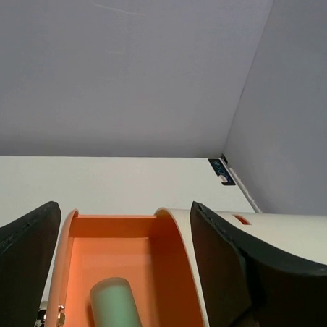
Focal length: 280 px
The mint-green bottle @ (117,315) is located 10.3 centimeters from the end effector's fingertips.
